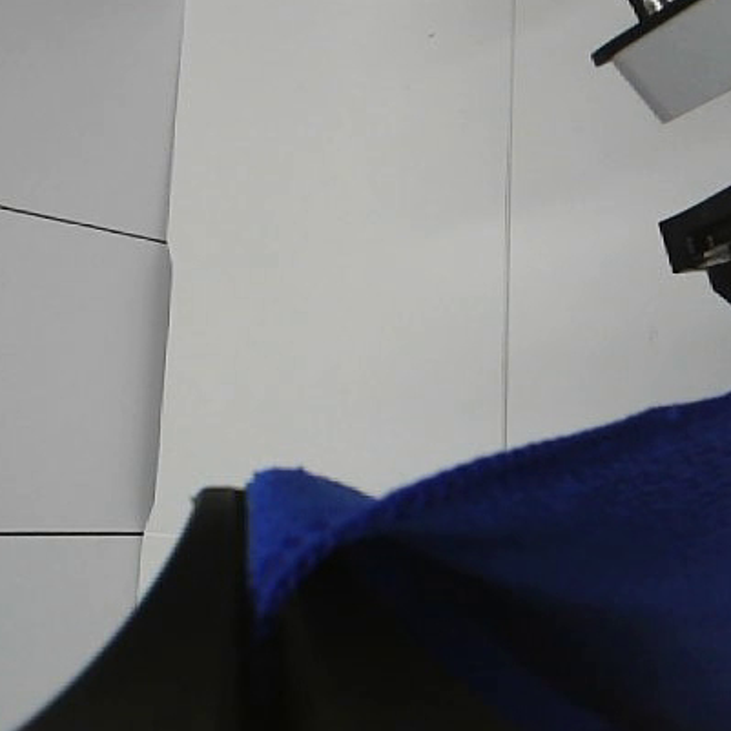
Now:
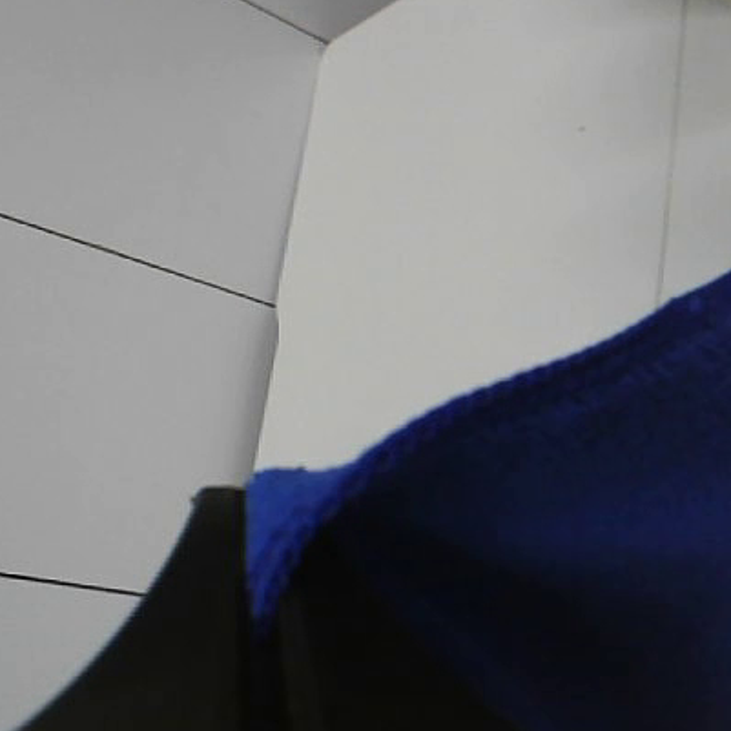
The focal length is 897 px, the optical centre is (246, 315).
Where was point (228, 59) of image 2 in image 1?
[93, 0]
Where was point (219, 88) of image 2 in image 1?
[87, 30]
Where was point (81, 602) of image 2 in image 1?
[9, 549]
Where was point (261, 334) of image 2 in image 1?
[157, 269]
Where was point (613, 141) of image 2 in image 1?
[460, 47]
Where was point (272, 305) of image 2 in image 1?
[163, 241]
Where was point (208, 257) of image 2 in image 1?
[96, 202]
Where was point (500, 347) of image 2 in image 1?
[377, 254]
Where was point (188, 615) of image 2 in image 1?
on the gripper
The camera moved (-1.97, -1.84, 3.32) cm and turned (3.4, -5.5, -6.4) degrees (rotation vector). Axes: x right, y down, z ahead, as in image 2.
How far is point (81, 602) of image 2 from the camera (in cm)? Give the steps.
Same point in image 1: (9, 549)
Lens distortion: small
With the camera's turn undone = (9, 549) rotated by (-3.4, 5.5, 6.4) degrees = (69, 578)
Shift in y = 578 - 602 = -24 px
Pixels from centre = 578 - 315 = 263 px
Depth = (focal length × move down - pixels from centre × move ahead) / shift = (897 × (-1.84) - 263 × 3.32) / (-24) = (-1650.48 - 873.16) / (-24) = -2523.64 / (-24) = 105.2 cm
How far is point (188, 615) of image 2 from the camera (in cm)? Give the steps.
Same point in image 1: it moves with the camera, so can't triangulate
Estimated depth ≈ 8.4 cm
